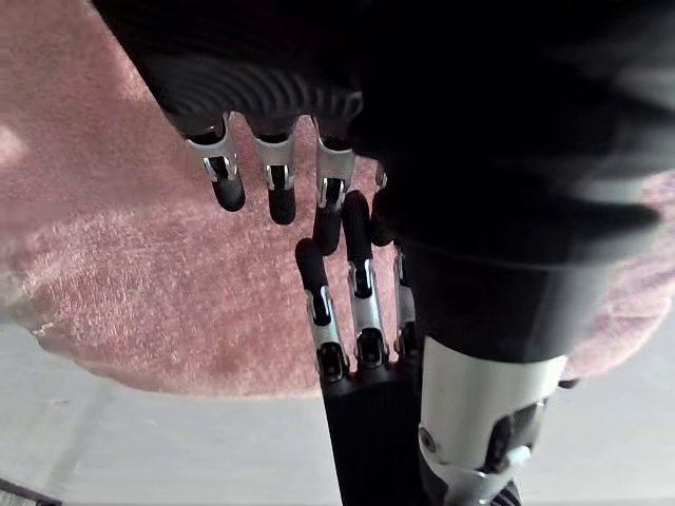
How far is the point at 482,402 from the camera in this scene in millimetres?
76

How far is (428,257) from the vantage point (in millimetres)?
65

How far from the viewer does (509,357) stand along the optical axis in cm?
6.6

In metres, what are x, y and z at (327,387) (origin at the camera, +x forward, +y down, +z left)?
(0.183, 0.071, 0.010)

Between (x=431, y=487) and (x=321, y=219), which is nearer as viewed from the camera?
(x=431, y=487)

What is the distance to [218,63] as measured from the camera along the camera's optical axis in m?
0.07

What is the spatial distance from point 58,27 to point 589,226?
26.8cm

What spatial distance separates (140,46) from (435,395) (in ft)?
0.37

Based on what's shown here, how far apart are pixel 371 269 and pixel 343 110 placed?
0.12 m

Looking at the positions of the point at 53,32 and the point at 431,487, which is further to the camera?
the point at 53,32

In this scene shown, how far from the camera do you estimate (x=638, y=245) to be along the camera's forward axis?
0.05m

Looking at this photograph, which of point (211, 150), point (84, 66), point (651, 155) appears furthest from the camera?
point (84, 66)

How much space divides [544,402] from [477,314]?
3.5cm

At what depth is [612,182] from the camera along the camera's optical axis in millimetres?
50

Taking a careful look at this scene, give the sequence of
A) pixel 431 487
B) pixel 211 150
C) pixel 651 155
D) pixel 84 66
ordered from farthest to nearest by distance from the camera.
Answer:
pixel 84 66 → pixel 211 150 → pixel 431 487 → pixel 651 155

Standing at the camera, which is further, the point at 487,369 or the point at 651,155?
the point at 487,369

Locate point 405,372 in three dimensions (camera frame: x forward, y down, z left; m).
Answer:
(0.174, 0.060, -0.033)

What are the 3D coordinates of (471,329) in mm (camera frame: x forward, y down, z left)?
(68, 14, -27)

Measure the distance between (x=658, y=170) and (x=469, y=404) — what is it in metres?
0.06

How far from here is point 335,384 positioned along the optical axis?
0.595ft

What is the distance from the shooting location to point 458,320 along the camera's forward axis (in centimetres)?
6.9

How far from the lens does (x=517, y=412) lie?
0.242ft

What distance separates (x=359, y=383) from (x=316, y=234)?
0.298 ft
